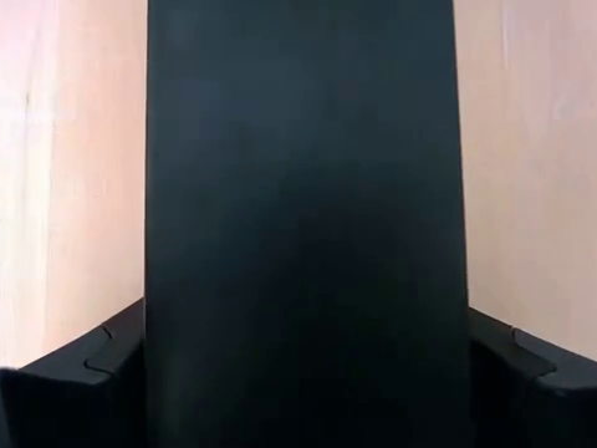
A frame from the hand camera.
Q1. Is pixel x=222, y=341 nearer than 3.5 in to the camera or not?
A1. yes

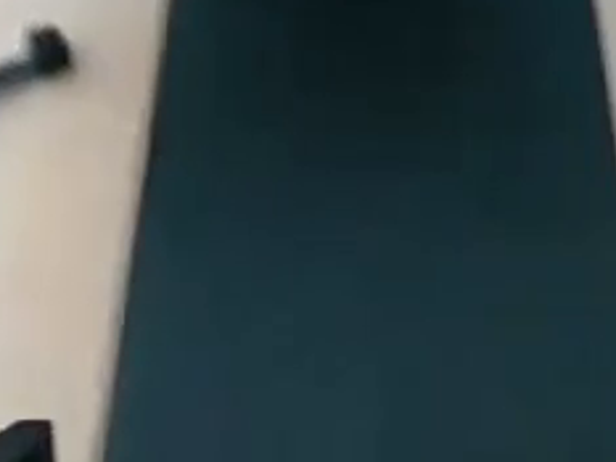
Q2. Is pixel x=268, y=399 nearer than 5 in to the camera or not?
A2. yes

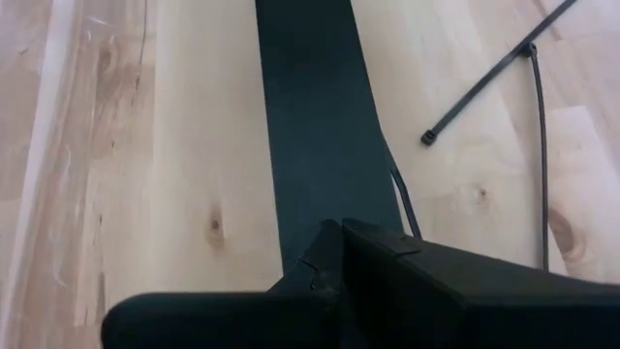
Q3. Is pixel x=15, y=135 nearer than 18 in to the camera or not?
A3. yes

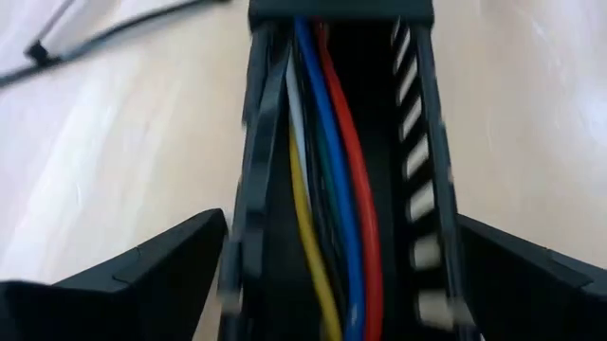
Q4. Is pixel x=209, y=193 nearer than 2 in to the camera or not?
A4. no

